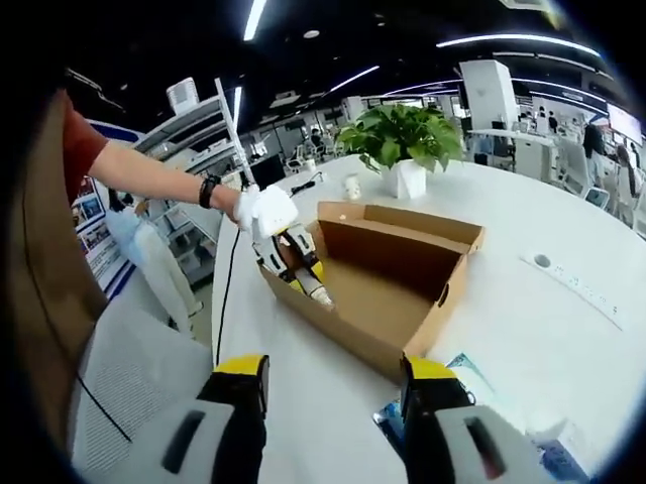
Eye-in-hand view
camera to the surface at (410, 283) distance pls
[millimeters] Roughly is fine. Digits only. 325
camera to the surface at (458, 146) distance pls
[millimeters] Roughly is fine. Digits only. 454
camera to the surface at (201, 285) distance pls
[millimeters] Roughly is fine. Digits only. 2142
